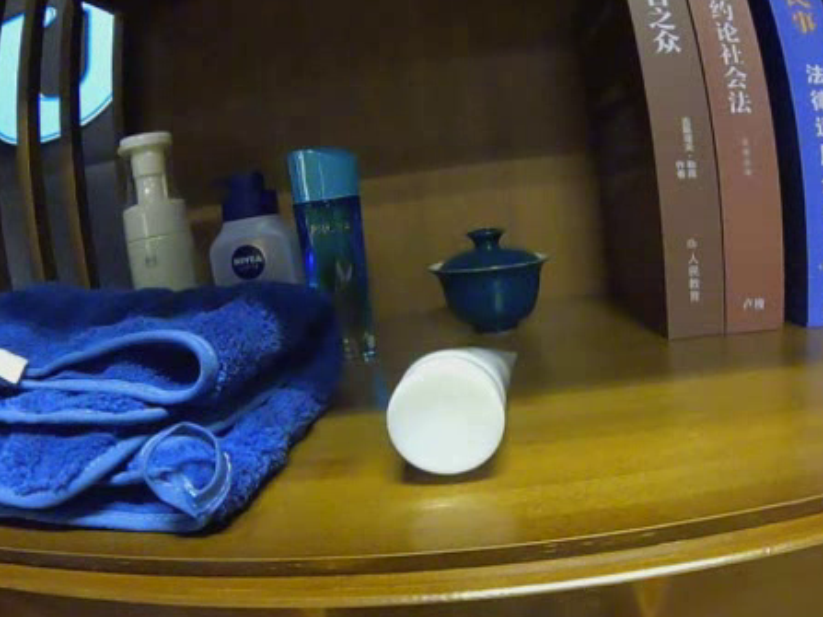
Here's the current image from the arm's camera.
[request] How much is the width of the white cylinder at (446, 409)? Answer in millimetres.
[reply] 36 mm
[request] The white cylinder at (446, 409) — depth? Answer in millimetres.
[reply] 180 mm
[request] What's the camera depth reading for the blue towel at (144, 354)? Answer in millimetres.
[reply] 184 mm
